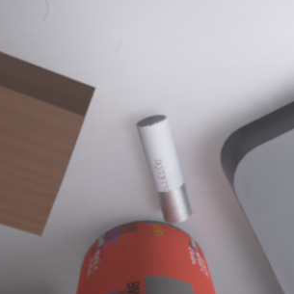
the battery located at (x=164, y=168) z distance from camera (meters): 0.176
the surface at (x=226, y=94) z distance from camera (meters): 0.181
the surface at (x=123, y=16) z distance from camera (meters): 0.168
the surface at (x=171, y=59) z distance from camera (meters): 0.174
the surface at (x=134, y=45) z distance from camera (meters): 0.172
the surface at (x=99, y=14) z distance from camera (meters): 0.167
